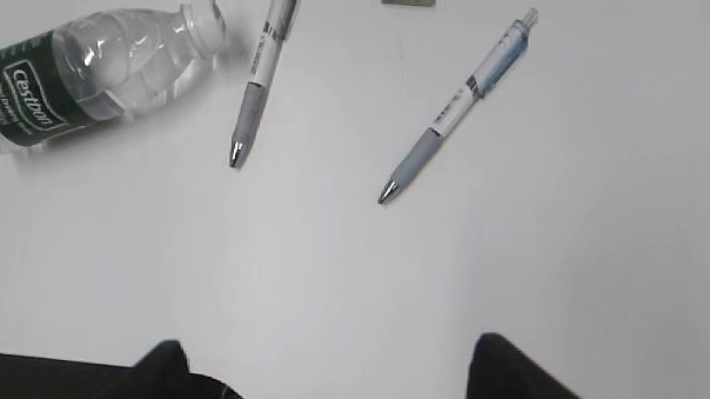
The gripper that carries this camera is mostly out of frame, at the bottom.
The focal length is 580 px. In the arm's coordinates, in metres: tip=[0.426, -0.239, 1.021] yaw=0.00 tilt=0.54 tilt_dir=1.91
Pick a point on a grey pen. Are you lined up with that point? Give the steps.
Grey pen: at (513, 44)
Spot straight below the gripper: (396, 331)
Gap right in the image: about 0.071 m
Gap up in the image: about 0.170 m
Image right, in the arm's axes = (cos(yaw), sin(yaw)) = (cos(0.00), sin(0.00)) = (1.000, 0.000)
Image up, in the arm's axes = (-sin(yaw), cos(yaw)) = (0.000, 1.000)
Move = gap right * image right + gap up * image up = 0.071 * (1.000, 0.000) + 0.170 * (0.000, 1.000) = (0.071, 0.170) m
New position = tip + move = (0.426, -0.239) + (0.071, 0.170) = (0.497, -0.069) m
Distance to move = sqrt(0.071^2 + 0.170^2) = 0.184 m
Lined up (within 0.02 m)? 0.184 >= 0.02, so no
